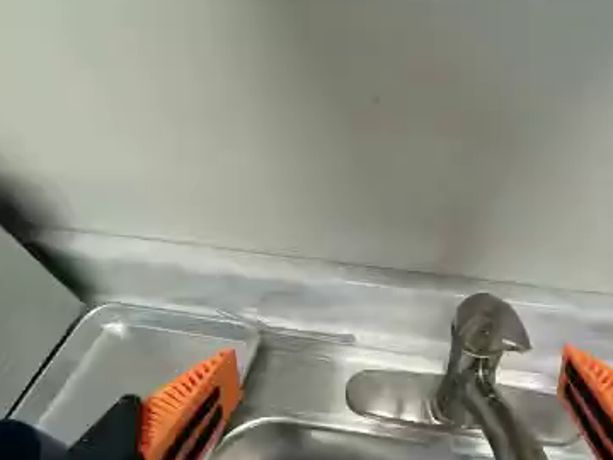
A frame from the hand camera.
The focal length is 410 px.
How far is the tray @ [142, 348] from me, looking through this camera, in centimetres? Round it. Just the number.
56
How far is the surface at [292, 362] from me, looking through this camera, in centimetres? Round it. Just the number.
50
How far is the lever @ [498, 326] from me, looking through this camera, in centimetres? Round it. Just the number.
28
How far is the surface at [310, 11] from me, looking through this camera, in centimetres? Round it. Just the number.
29
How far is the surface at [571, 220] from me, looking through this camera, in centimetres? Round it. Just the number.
33
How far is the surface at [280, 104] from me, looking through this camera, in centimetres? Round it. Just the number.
35
